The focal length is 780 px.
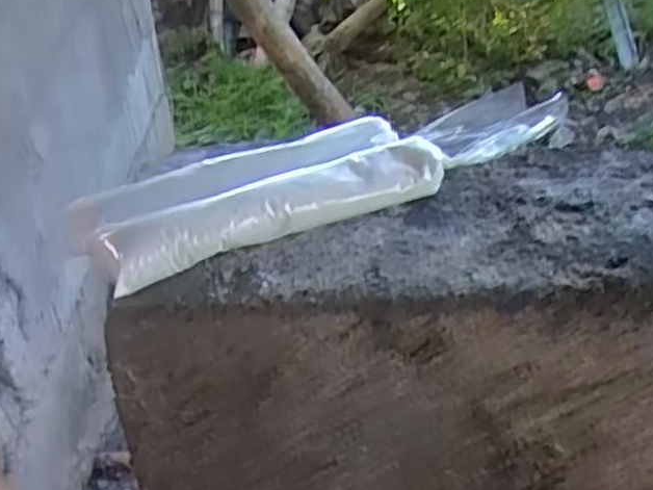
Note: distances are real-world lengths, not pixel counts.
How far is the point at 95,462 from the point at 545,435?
160.4 centimetres

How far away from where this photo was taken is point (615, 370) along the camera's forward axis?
306 mm

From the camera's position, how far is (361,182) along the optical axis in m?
0.313

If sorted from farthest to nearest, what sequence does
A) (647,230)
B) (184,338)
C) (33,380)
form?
(33,380), (647,230), (184,338)

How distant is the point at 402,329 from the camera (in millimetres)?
283

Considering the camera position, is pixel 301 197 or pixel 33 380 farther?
pixel 33 380

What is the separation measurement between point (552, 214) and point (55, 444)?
4.653 feet

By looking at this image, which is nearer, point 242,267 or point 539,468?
point 242,267

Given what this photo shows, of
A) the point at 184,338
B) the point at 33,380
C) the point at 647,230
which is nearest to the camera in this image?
the point at 184,338

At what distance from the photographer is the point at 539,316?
287 mm

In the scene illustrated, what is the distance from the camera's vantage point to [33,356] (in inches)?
56.99

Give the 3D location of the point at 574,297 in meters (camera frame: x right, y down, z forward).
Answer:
(0.090, 0.019, 0.286)

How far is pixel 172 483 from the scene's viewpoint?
332 millimetres

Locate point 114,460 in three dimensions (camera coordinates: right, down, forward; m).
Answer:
(-0.486, 0.494, 1.762)

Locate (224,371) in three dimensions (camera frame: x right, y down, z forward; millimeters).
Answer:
(-39, 48, 294)

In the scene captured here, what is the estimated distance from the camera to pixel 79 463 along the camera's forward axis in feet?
5.432

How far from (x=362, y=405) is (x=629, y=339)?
0.104 meters

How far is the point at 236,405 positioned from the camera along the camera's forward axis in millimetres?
302

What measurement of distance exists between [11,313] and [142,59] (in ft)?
4.431

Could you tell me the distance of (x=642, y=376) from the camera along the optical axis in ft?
1.011

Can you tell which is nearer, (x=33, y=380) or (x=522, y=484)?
(x=522, y=484)

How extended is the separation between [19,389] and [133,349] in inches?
48.14

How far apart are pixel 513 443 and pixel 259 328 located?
0.123 m
